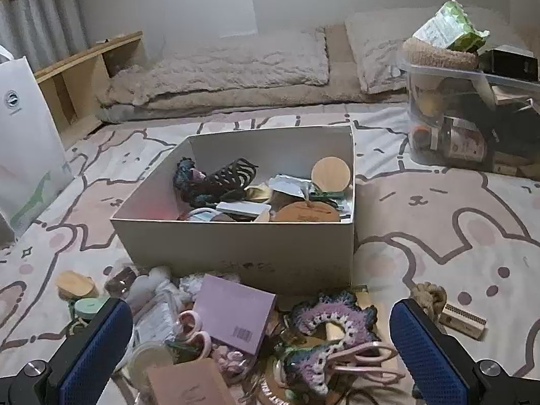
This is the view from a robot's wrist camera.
> Tell me the width of the cork disc at <331, 172> in the real world. [cm] Digits only.
6.5
> which one closer to camera, the purple card or the cork disc at <331, 172>?
purple card
> What's the as-the-crow-flies distance from the purple card at <233, 311> to the cork disc at <331, 172> (cm)? Digits only.
29.9
